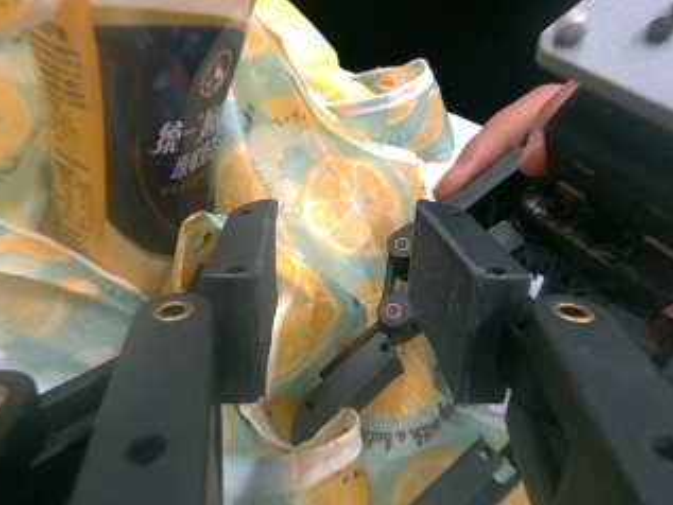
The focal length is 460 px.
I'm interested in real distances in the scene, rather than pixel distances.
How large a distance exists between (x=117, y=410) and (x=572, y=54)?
11.0 cm

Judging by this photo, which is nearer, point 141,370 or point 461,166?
point 141,370

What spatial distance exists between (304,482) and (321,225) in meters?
0.089

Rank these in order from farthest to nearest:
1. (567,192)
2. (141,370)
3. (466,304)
1. (567,192)
2. (466,304)
3. (141,370)

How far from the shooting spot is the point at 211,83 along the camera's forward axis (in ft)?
0.395

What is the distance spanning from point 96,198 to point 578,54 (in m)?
0.129

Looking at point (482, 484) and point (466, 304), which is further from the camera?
point (482, 484)

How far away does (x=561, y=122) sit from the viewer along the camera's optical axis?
0.382 ft

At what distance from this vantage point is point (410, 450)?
140 mm

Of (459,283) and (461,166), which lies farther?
(461,166)

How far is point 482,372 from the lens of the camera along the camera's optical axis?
0.085 metres

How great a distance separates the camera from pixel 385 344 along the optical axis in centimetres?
13.6

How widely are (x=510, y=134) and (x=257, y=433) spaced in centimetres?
11.8

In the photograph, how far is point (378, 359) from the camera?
13.2 cm

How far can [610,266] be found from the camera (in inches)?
4.85

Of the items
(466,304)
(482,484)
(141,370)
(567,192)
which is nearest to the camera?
(141,370)

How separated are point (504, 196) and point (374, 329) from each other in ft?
0.187

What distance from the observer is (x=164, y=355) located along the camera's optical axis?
6.2 centimetres

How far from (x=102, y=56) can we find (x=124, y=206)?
47 mm

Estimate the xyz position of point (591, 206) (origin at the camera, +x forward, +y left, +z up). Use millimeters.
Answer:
(131, -71, 13)

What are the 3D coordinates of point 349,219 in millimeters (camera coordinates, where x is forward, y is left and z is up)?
(178, -5, 13)

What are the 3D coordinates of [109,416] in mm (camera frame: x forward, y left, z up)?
(52, 26, -19)

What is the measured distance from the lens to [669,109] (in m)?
0.091
